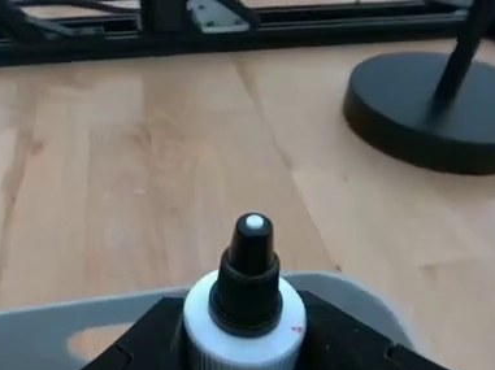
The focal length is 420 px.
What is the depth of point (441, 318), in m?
0.21
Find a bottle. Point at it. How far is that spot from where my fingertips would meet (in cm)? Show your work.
Where the fingertips would meet: pixel (239, 307), depth ≈ 10.9 cm
Bottle: pixel (243, 304), depth ≈ 8.1 cm
Ahead = object depth - fingertip depth = 8.1 - 10.9 = -2.8 cm
Right of the fingertips ≈ -0.2 cm
Down from the fingertips ≈ -0.5 cm
Straight-line distance = sqrt(ahead^2 + right^2 + down^2) = sqrt((-2.8)^2 + (-0.2)^2 + (-0.5)^2) = 2.9 cm
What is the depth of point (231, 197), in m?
0.28
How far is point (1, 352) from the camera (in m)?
0.12
